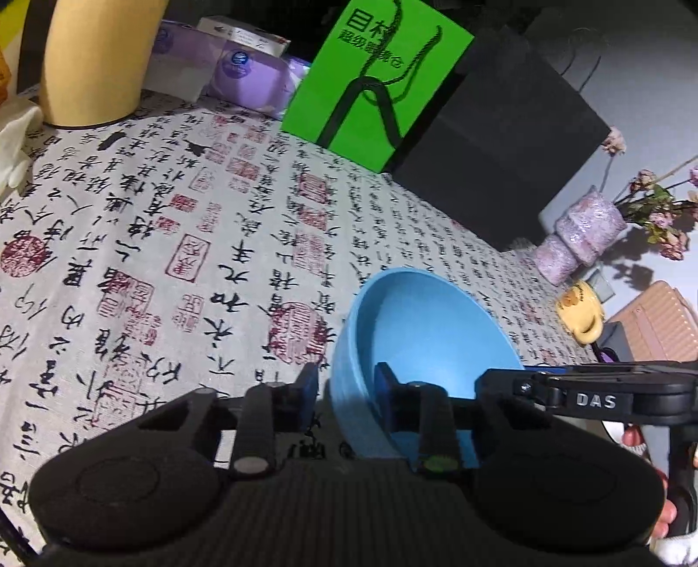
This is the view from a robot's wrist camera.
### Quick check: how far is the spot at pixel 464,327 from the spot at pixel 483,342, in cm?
1.9 cm

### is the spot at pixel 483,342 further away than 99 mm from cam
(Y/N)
Y

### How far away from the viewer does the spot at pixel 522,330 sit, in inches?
16.7 in

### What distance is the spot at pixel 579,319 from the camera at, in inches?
20.8 in

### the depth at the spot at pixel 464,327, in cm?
23.7 cm

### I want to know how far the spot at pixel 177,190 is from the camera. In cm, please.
25.5 cm

